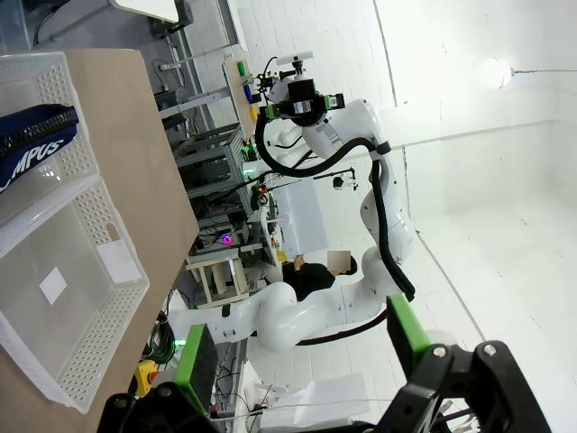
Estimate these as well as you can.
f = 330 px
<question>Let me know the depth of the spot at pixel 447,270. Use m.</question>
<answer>3.68 meters</answer>
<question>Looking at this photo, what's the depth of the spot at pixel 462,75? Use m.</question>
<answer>3.52 meters</answer>
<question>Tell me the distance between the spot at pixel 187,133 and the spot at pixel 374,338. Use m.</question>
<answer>2.91 meters</answer>
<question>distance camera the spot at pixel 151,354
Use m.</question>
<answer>0.76 meters</answer>
